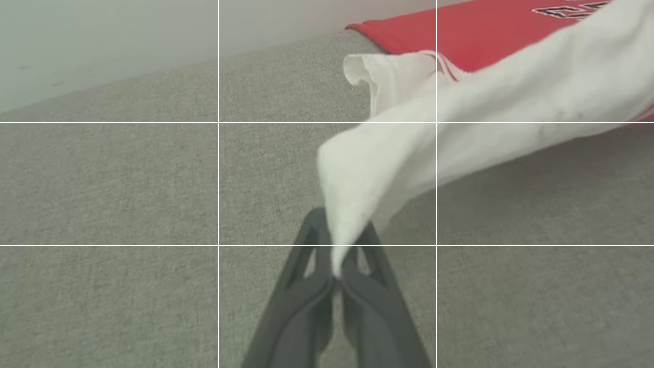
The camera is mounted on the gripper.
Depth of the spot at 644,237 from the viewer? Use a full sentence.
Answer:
The distance between the lens and the spot at 644,237 is 159 mm.
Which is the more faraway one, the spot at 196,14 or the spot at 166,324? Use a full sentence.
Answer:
From the camera's viewpoint, the farther of the spot at 196,14 and the spot at 166,324 is the spot at 196,14.
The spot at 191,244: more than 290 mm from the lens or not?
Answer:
No
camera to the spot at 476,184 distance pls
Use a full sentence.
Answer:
The distance from the camera to the spot at 476,184 comes out to 189 mm.
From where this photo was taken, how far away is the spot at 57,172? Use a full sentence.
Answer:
The spot at 57,172 appears at a camera distance of 248 mm.
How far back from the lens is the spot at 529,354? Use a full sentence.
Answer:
Seen from the camera, the spot at 529,354 lies at a depth of 139 mm.
